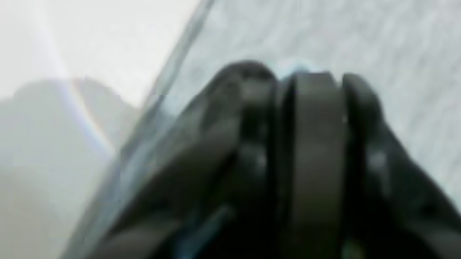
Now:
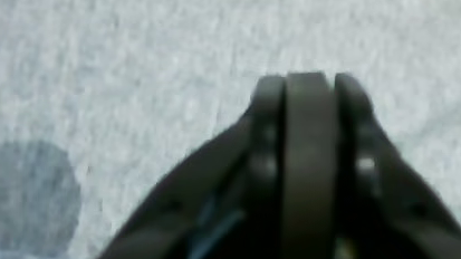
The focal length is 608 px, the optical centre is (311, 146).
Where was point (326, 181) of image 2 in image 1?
on the gripper
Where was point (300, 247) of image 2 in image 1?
on the gripper
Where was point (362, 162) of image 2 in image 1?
on the gripper
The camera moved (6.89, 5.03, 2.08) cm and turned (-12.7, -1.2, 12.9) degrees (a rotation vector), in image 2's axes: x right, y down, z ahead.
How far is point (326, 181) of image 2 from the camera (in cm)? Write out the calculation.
Same point in image 1: it moves with the camera, so can't triangulate
Depth ≈ 9.6 cm
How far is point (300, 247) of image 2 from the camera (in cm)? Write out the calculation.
Same point in image 1: it moves with the camera, so can't triangulate
Depth ≈ 9.7 cm
